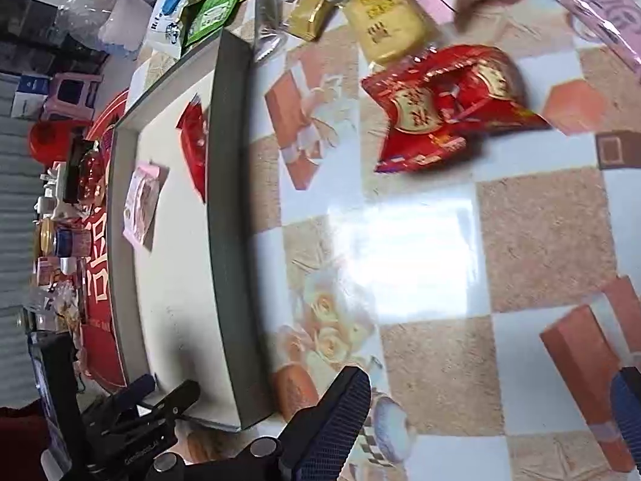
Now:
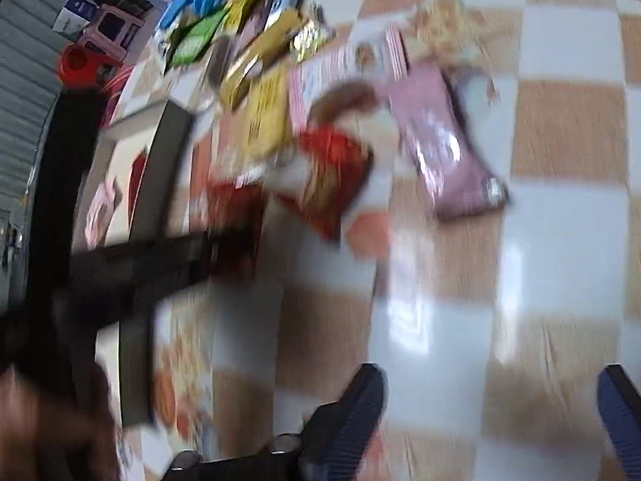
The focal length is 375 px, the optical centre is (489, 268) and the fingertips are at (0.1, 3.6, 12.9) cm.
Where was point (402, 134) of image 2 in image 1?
[574, 12]
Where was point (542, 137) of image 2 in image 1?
out of view
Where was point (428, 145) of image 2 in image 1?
[614, 16]
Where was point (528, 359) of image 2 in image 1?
out of view
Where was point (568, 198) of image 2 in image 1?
out of view
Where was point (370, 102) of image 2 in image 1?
out of view
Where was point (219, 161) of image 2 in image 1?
[316, 92]
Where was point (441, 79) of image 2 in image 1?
out of view
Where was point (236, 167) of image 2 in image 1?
[349, 86]
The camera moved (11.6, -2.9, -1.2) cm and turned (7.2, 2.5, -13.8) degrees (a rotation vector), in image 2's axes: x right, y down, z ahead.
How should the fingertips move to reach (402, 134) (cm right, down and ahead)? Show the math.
Match in image 1: (574, 12)
Lens distortion: too large to triangulate
Depth ≈ 19.0 cm
Right of the camera ≈ -4.7 cm
Down from the camera ≈ -7.3 cm
From the fingertips = (right, down, depth) − fingertips = (-4.7, -7.3, 19.0) − (0.1, 3.6, 12.9) = (-4.8, -10.9, 6.1) cm
Between the fingers? no
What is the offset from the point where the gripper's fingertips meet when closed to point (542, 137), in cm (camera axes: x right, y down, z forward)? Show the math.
Match in image 1: out of view, so can't triangulate
Depth ≈ 18.8 cm
Right of the camera ≈ 2.8 cm
Down from the camera ≈ -7.0 cm
From the fingertips = (right, down, depth) − fingertips = (2.8, -7.0, 18.8) − (0.1, 3.6, 12.9) = (2.7, -10.6, 5.9) cm
Between the fingers? no
